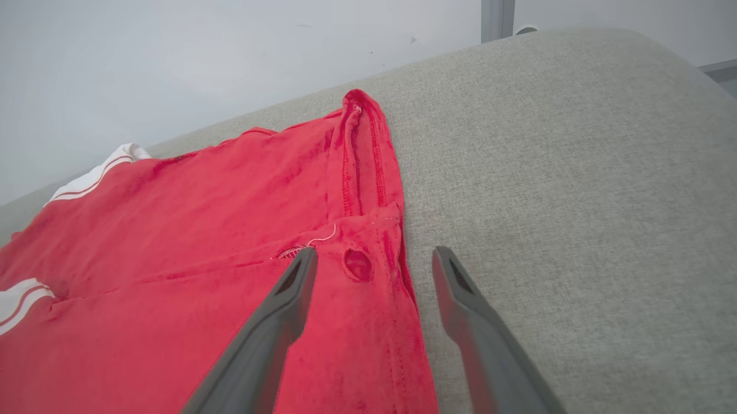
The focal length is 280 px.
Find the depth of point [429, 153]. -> 0.216 metres
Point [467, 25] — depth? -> 0.447 metres
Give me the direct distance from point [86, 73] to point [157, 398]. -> 0.576 metres
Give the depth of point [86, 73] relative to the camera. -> 0.455 metres
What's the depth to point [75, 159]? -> 0.593 metres
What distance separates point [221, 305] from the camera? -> 0.175 metres
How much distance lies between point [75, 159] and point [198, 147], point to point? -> 0.525 metres
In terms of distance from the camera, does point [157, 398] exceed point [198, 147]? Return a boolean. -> false
